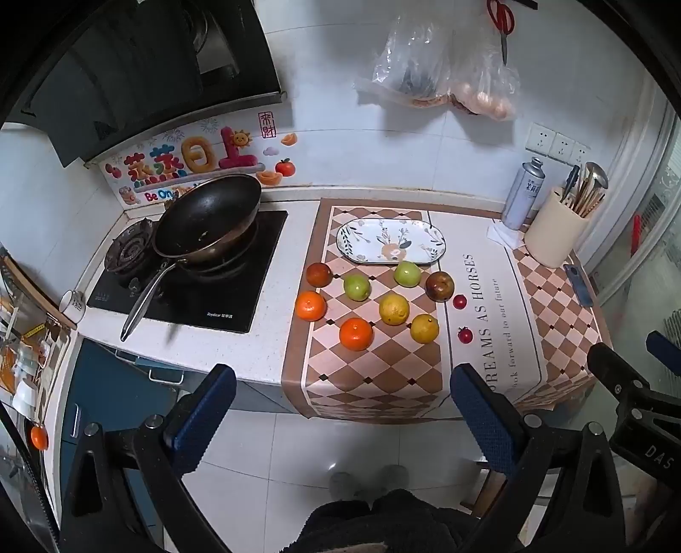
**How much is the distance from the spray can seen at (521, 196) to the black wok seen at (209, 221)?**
Approximately 889 mm

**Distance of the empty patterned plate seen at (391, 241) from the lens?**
Approximately 645 mm

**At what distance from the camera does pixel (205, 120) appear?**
Approximately 549 mm

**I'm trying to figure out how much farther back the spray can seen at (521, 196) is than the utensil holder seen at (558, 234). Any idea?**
Approximately 79 mm

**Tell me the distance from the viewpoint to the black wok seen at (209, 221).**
Approximately 634 mm

